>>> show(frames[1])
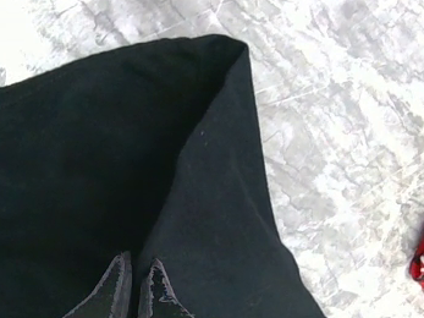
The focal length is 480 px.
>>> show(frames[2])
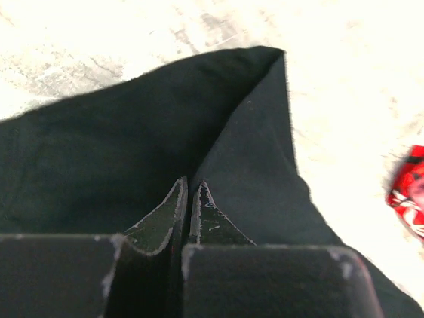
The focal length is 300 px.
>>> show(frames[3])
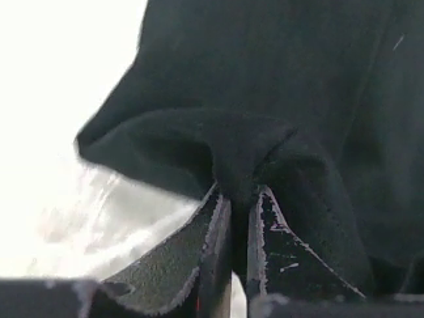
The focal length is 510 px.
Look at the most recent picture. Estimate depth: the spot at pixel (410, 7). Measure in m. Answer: 0.240 meters
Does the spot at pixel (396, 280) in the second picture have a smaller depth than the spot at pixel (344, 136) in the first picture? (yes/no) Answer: no
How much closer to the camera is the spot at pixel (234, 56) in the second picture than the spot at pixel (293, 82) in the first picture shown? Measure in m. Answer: 0.064 meters
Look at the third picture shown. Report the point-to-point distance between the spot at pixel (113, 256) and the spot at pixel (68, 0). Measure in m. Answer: 0.119 meters
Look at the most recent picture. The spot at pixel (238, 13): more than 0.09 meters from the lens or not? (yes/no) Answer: yes
